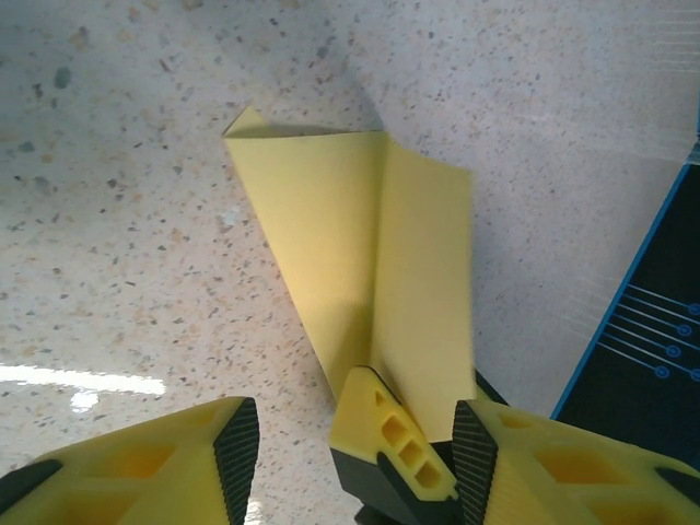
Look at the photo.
Q1. What distance is pixel (338,175) from the camera at? Round it. Tell me briefly.
A1. Pixel (338,175) is at a depth of 7 in.

Q2. How far apart are pixel (276,420) and pixel (479,19) in real space, point to point? Round it. Tell me briefly.
A2. The 3D distance between pixel (276,420) and pixel (479,19) comes to 9 in.

Q3. what is distance between pixel (506,410) and pixel (640,22)
Round it. Tell me briefly.
A3. As the crow flies, pixel (506,410) to pixel (640,22) is 16 in.

